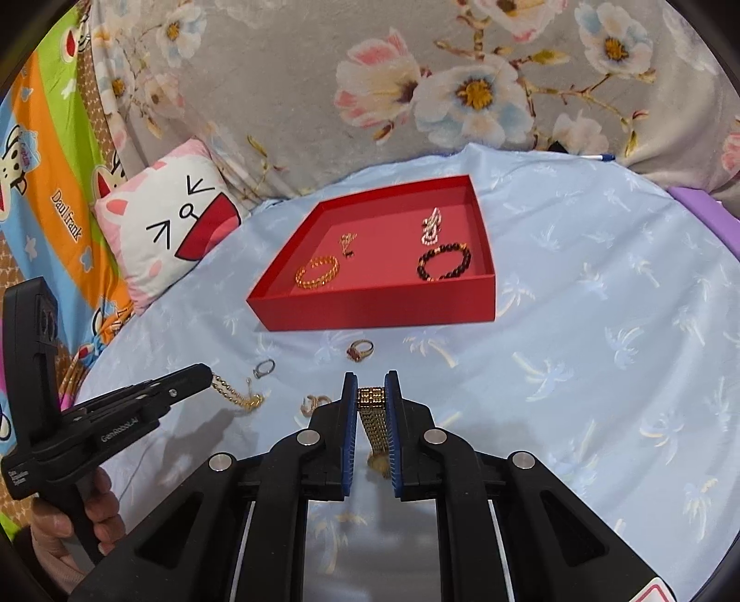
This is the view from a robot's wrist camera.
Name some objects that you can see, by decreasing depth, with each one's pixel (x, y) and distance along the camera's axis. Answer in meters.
- pink cat pillow: [158, 224], 0.485 m
- red box: [374, 235], 0.398 m
- gold ring: [322, 280], 0.345 m
- gold ring: [356, 354], 0.243 m

